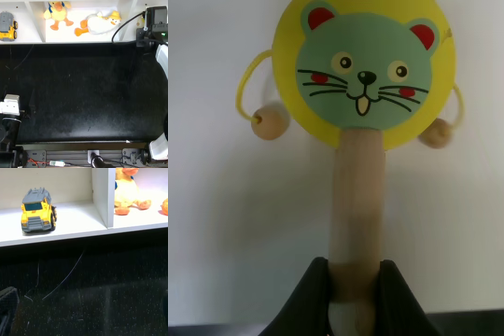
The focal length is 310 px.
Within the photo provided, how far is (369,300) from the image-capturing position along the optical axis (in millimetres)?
81

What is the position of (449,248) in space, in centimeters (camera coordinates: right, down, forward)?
(4.4, 3.1, 11.5)

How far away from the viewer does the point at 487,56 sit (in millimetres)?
129

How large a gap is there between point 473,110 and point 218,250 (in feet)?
0.37

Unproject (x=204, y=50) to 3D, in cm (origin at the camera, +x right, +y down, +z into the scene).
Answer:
(-4.9, -4.4, 11.7)

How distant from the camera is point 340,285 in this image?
82mm

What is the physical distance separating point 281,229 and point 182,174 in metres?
0.04

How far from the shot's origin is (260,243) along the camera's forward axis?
0.11 metres

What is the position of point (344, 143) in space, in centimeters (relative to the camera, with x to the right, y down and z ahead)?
(0.3, -0.7, 9.0)

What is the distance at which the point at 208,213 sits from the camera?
109mm

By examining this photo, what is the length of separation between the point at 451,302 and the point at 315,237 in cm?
5.7

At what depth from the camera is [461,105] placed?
124 millimetres

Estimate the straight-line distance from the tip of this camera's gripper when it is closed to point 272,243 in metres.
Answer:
0.03

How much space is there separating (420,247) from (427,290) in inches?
0.63

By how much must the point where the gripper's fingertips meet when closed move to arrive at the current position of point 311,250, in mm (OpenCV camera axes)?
(-15, -2, 11)

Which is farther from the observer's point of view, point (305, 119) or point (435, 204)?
point (435, 204)

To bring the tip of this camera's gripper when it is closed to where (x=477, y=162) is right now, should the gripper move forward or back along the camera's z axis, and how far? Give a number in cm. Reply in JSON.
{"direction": "forward", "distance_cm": 2.2}

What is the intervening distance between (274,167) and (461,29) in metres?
0.10

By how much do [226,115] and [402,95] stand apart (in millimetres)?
65

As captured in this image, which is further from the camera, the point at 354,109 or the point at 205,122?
the point at 205,122

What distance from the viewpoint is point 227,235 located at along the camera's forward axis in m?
0.11

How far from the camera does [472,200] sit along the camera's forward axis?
0.12 metres

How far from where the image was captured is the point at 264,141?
11.5 cm

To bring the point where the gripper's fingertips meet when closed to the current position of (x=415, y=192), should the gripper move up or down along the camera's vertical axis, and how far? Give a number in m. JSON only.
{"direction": "up", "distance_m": 0.022}
